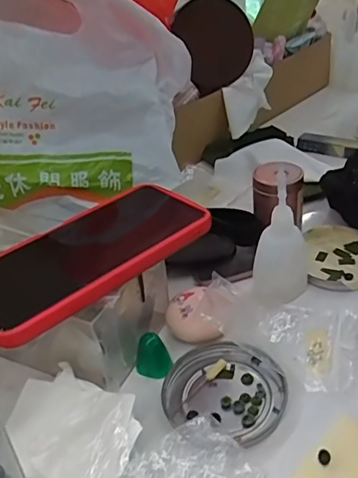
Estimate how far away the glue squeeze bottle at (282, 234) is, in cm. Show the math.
Edges: (280, 169), (279, 304)
True size ≈ 10.2 cm
Size in pixels = √((280 - 279)² + (304 - 169)²) = 135 px
Focal length ≈ 510 px
Depth = focal length × true size / size in pixels = 510 × 10.2 / 135 = 38.5 cm
